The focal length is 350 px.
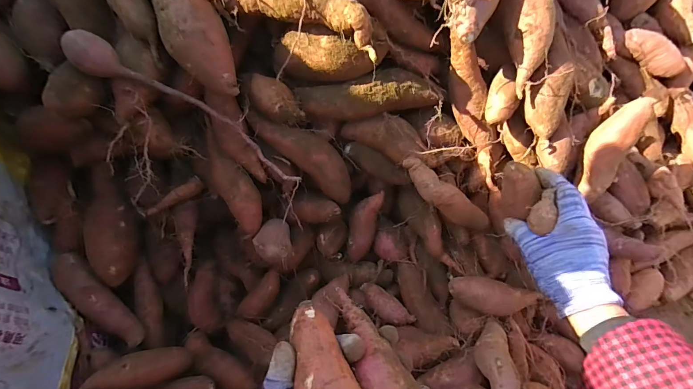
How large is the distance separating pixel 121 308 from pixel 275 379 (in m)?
0.281

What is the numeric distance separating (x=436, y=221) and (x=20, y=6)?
56.2 cm

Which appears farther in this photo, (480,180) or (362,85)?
(480,180)

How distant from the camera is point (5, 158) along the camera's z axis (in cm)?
42.7

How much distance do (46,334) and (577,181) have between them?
0.649 m

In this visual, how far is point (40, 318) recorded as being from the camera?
0.358 metres

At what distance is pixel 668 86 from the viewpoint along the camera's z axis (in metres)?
0.524

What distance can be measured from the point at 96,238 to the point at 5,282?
0.298ft

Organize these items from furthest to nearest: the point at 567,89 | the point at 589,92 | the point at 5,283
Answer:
the point at 589,92
the point at 567,89
the point at 5,283

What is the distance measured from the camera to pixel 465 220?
468mm

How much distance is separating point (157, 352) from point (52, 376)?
0.108 m

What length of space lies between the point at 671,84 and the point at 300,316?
627 mm

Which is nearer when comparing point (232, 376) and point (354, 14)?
point (354, 14)

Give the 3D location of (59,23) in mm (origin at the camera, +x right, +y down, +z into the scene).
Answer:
(-327, -194, 407)

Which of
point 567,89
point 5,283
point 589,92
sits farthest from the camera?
point 589,92

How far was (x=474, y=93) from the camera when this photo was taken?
0.448 metres

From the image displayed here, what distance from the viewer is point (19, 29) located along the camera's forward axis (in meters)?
0.403

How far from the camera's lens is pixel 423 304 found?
0.458 m

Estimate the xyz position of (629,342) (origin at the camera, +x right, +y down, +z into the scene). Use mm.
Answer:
(225, 118, 275)

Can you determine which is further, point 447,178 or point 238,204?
point 447,178

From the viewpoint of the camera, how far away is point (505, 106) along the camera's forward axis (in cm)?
41.9

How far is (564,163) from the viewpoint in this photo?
438 mm

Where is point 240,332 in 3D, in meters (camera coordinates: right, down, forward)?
(-0.128, 0.168, 0.423)
